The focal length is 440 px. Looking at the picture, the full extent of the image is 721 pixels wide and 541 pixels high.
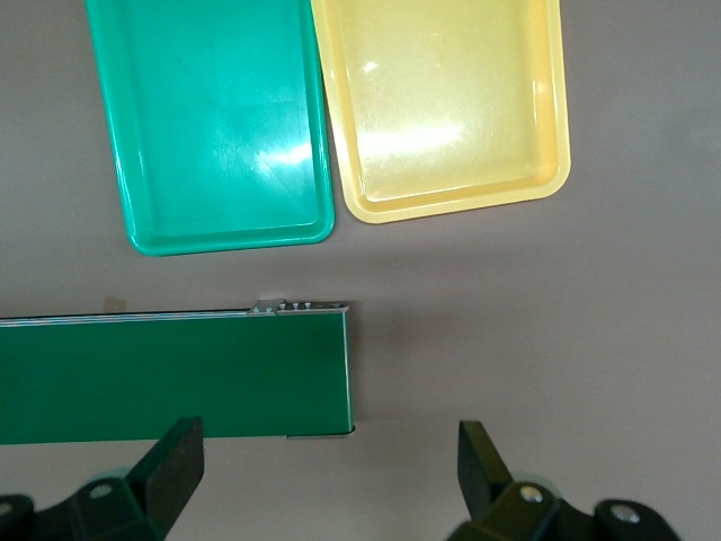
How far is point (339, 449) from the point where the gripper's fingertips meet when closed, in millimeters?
475

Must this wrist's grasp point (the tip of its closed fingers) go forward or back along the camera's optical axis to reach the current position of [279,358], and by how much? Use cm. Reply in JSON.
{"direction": "forward", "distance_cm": 34.1}

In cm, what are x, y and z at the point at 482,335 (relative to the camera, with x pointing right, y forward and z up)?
(15.6, 56.8, -8.2)

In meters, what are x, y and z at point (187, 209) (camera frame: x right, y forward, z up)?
(-0.219, 0.542, 0.079)

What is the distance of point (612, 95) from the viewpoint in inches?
20.17

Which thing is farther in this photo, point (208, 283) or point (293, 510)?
point (293, 510)

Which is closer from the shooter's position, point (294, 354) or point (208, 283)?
point (294, 354)

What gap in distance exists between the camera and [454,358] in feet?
1.89

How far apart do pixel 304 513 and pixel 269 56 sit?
60.9 centimetres

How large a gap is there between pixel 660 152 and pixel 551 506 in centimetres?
56.6

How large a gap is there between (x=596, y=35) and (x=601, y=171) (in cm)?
15.6

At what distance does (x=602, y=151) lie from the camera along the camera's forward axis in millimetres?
524

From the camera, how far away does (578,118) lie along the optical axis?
0.52m

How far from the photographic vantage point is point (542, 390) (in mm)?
581

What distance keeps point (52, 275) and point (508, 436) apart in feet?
2.11

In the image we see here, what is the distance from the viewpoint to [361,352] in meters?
0.57

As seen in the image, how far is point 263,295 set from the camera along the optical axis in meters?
0.56

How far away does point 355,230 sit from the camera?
0.55m

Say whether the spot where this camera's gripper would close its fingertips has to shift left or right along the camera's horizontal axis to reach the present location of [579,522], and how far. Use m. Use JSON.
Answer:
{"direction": "right", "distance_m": 0.061}

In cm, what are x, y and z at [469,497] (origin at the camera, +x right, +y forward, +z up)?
(3.2, 13.3, -6.9)

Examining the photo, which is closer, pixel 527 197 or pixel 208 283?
pixel 527 197

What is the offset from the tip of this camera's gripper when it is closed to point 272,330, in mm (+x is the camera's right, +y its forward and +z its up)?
(-93, 334, -7)

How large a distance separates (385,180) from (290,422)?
0.31 meters

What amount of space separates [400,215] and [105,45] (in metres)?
0.39

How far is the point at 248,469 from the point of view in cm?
60.8
